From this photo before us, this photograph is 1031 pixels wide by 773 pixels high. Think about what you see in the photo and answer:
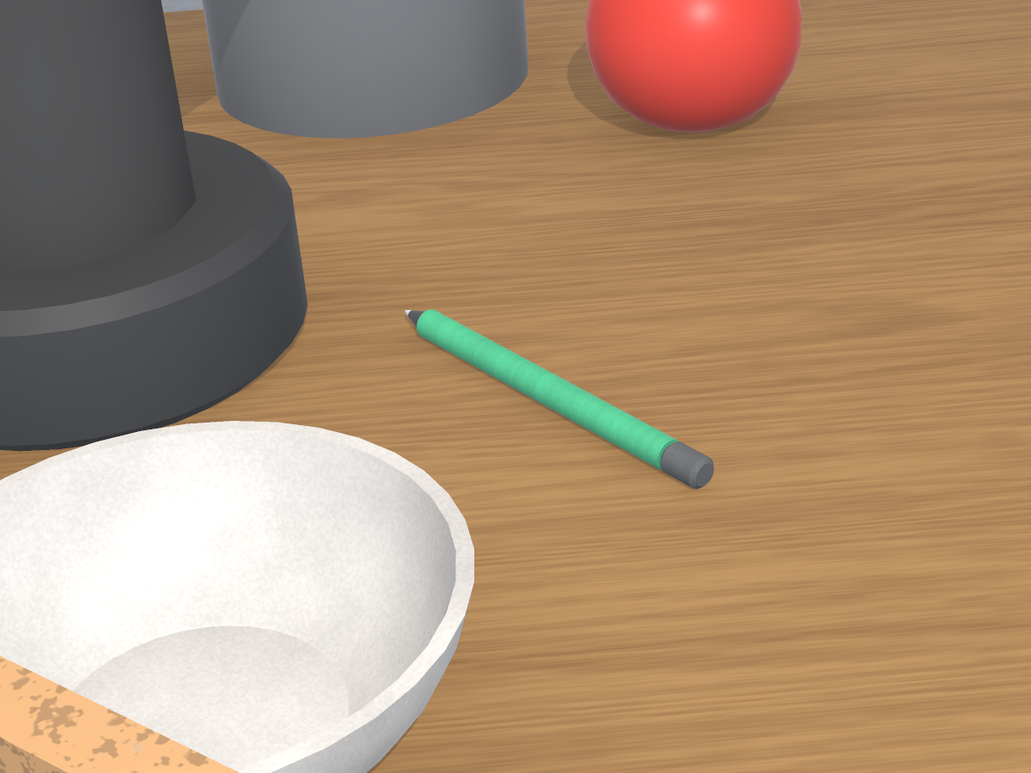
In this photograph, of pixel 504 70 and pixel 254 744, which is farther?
pixel 504 70

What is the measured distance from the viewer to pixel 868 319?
1.330ft

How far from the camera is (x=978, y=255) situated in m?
0.430

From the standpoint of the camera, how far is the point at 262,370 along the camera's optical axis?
1.296 feet

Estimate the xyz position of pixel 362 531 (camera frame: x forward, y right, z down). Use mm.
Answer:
(311, -28, 26)

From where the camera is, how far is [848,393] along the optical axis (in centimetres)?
37.8

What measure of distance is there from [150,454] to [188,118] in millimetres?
247

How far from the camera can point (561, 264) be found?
1.443ft

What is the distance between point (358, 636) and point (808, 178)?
22.7 cm

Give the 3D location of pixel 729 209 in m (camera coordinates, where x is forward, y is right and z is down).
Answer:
(0.462, 0.057, -0.048)

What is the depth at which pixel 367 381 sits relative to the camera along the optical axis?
396 millimetres

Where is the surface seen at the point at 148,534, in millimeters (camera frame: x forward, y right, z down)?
(319, -68, 27)

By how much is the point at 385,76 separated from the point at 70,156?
0.161 meters

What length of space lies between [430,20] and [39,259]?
17.3 cm

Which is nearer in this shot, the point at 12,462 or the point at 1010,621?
the point at 1010,621

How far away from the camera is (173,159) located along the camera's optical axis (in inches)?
15.30

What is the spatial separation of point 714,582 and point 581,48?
11.53 inches

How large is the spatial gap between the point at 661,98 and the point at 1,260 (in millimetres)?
194

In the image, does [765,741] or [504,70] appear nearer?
[765,741]

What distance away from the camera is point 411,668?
10.10 inches

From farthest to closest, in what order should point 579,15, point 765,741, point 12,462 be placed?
point 579,15
point 12,462
point 765,741

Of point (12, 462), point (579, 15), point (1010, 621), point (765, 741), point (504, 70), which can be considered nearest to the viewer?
point (765, 741)

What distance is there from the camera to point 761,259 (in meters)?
0.435
